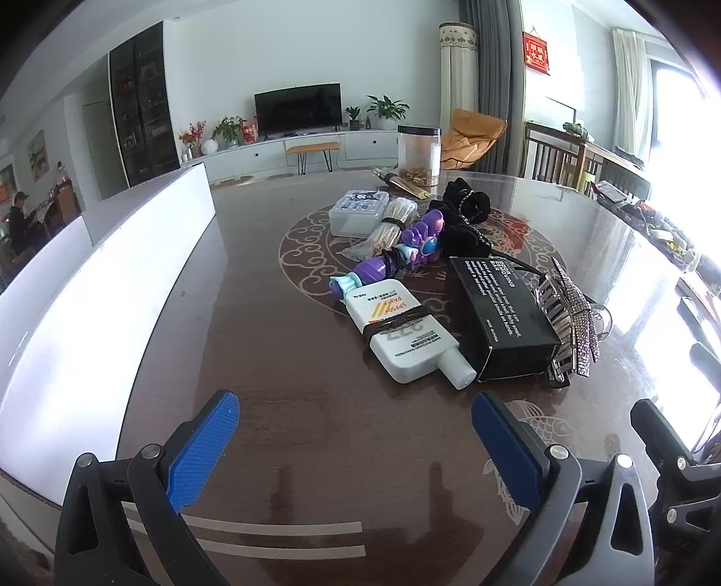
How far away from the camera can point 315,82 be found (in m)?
2.003

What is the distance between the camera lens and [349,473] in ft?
0.421

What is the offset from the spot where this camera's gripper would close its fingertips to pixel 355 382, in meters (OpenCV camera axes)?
(0.002, 0.008, 0.041)

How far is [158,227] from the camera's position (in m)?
0.227

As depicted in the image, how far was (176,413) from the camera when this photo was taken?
153 millimetres

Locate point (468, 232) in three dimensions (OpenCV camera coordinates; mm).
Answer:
(109, -78, 241)

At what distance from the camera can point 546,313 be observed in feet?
0.543

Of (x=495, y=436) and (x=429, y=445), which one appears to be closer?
(x=495, y=436)

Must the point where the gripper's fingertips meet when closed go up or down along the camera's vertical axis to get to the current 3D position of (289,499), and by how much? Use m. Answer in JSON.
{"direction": "down", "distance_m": 0.060}

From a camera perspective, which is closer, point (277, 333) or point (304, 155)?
point (277, 333)

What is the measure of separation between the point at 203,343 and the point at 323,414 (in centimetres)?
11.8

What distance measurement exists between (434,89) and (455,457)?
3.149m

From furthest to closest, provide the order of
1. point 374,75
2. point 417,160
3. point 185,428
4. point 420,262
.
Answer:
point 374,75
point 417,160
point 420,262
point 185,428

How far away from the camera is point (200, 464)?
71mm

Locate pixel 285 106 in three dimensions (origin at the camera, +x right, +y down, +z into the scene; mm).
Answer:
(-669, -2051, 2139)

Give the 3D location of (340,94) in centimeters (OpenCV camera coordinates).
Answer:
(-12.5, -215.3, 211.6)

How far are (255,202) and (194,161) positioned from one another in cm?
274.3

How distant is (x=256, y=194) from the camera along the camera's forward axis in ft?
1.590

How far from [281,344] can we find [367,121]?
2.897 m

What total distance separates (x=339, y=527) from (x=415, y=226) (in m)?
0.235

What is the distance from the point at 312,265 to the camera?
273 millimetres

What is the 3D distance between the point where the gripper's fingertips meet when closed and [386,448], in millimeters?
43

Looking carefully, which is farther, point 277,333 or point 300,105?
point 300,105

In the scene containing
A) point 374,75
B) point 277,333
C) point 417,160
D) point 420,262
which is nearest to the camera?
point 277,333

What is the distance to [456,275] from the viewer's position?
200 mm

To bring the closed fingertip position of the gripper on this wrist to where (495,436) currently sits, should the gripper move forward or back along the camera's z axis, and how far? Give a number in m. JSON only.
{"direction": "back", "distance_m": 0.046}

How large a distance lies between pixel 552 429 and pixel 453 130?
2.553 meters
